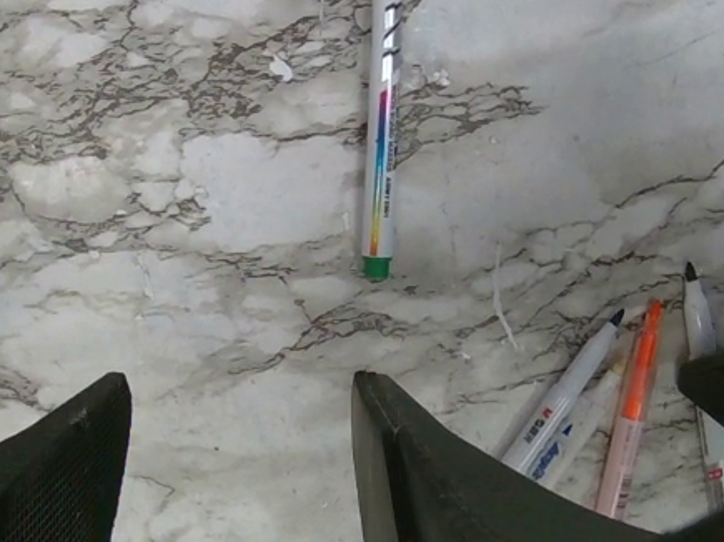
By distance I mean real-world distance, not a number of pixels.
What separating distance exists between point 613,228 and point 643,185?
1.9 cm

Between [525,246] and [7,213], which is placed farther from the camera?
[525,246]

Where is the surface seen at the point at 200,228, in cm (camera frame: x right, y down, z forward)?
(-5.7, -1.5, 25.1)

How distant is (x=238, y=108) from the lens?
0.25 meters

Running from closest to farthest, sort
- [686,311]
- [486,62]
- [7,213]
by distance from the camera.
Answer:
[7,213], [486,62], [686,311]

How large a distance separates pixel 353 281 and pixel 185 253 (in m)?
0.06

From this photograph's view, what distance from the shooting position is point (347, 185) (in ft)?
0.85

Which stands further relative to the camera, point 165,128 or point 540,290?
point 540,290

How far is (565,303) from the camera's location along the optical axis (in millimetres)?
278

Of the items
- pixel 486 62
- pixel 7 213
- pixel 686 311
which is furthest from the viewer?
pixel 686 311

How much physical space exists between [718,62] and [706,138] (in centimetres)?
2.7

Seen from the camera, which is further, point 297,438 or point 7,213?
point 297,438

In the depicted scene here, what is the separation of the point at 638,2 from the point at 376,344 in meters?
0.15

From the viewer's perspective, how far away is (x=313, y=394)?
0.877 feet

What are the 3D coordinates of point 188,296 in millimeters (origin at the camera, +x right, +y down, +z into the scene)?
(-62, 9, 254)

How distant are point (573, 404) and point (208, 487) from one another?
140 mm

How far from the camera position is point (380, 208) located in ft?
0.83

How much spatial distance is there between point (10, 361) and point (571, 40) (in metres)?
0.23

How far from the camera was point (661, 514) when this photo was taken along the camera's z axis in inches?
11.77

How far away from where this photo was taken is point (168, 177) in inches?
9.71

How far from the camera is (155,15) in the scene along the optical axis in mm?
238

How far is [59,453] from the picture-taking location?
0.309ft

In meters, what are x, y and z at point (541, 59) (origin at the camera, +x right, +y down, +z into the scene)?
(0.061, -0.074, 0.262)
